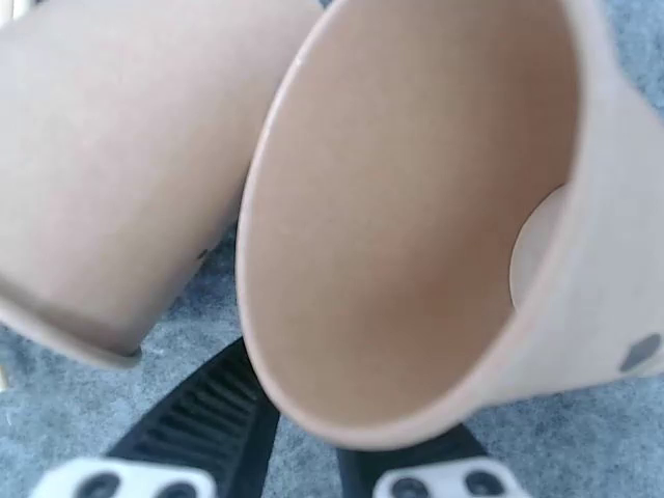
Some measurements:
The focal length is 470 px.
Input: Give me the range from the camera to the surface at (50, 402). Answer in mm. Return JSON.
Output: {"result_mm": 136}
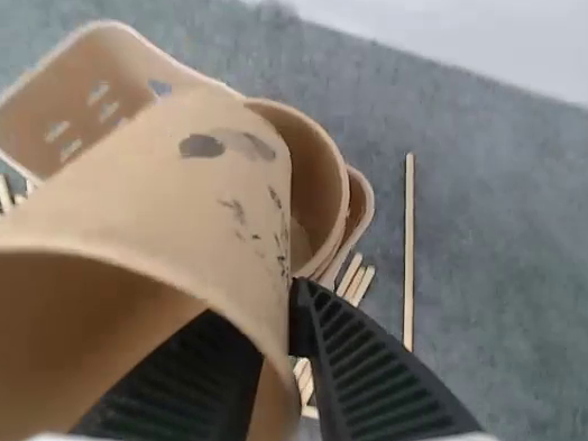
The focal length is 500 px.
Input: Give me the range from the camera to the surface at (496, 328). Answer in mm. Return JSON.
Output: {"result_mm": 329}
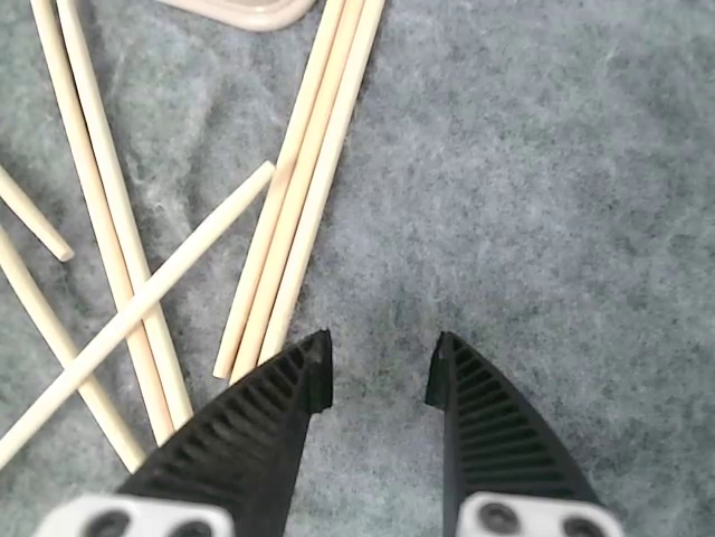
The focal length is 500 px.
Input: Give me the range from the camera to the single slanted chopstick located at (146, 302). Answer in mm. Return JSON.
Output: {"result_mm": 141}
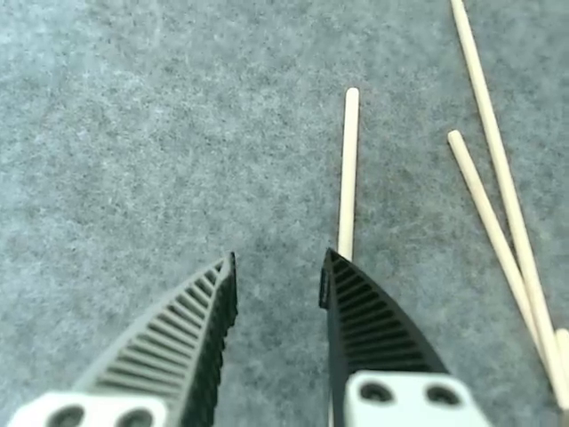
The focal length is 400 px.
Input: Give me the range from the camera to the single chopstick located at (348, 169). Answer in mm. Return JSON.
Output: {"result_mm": 176}
